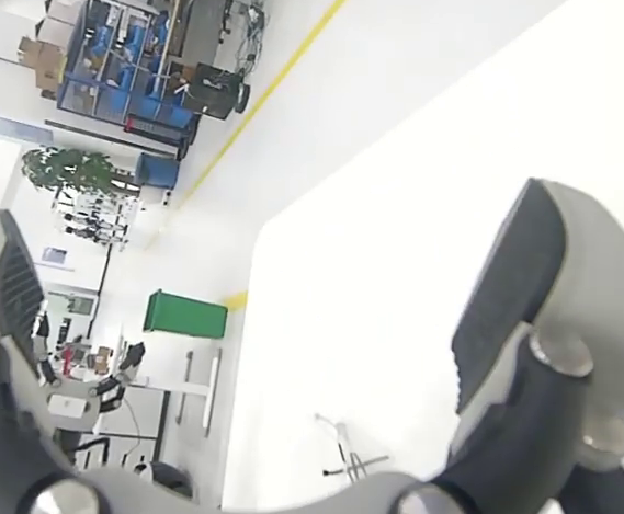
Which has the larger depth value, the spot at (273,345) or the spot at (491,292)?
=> the spot at (273,345)
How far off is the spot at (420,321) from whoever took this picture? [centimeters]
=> 42.9 cm
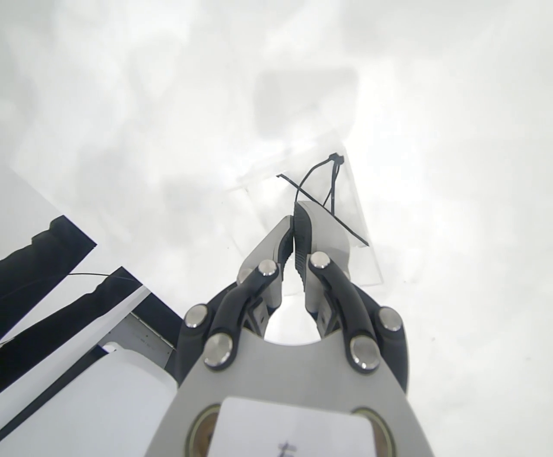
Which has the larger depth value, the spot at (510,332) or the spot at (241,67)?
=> the spot at (510,332)
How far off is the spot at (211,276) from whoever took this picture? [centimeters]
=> 21.9 cm
